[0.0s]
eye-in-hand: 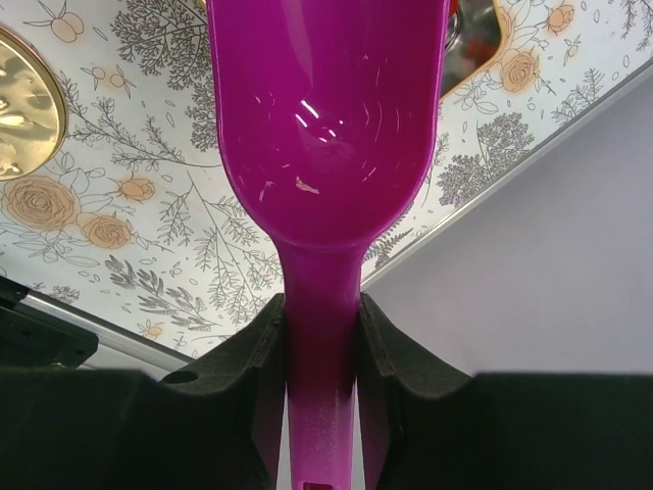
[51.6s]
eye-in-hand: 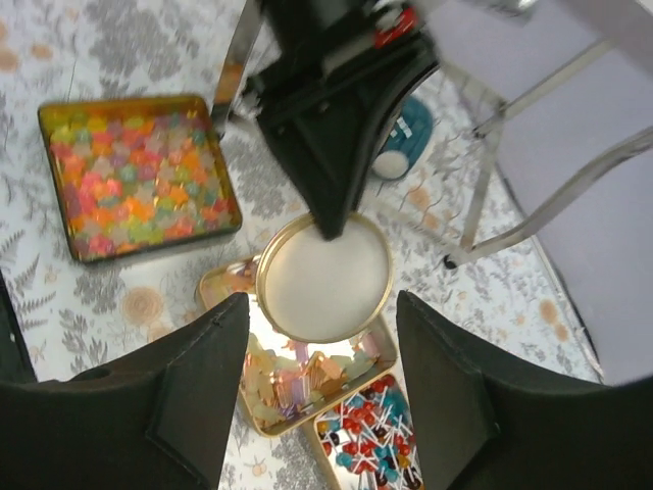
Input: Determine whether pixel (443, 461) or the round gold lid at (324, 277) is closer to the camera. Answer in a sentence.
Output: Comparing pixel (443, 461) with the round gold lid at (324, 277), the nearer to the camera is pixel (443, 461).
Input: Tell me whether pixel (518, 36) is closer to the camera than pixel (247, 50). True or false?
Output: false
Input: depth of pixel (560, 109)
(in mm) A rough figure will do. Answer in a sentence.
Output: From where the picture was taken, pixel (560, 109) is about 611 mm away.
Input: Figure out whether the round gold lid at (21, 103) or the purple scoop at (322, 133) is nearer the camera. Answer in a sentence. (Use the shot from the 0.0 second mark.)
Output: Of the purple scoop at (322, 133) and the round gold lid at (21, 103), the lower depth value goes to the purple scoop.
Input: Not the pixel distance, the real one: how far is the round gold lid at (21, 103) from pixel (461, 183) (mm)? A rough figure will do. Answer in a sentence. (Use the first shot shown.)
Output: The round gold lid at (21, 103) and pixel (461, 183) sit about 299 mm from each other.
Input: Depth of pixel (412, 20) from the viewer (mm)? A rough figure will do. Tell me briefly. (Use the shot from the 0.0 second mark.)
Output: The range from the camera to pixel (412, 20) is 99 mm.
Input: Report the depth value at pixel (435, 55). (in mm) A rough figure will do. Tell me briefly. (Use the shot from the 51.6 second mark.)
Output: Pixel (435, 55) appears at a camera distance of 206 mm.
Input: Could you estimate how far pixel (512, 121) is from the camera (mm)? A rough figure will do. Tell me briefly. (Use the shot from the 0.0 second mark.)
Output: The camera is separated from pixel (512, 121) by 311 mm.
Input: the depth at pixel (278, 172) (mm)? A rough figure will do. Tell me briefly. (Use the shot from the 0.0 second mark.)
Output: Pixel (278, 172) lies at roughly 111 mm from the camera.
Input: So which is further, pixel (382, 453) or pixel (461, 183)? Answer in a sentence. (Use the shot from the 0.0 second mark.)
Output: Looking at pixel (382, 453) and pixel (461, 183), the one further back is pixel (461, 183).
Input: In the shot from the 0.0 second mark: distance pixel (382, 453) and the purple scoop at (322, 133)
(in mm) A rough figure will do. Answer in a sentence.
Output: The actual distance between pixel (382, 453) and the purple scoop at (322, 133) is close to 78 mm.
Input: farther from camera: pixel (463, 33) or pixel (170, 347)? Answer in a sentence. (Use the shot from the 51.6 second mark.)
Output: Of pixel (463, 33) and pixel (170, 347), the one farther from the camera is pixel (463, 33).
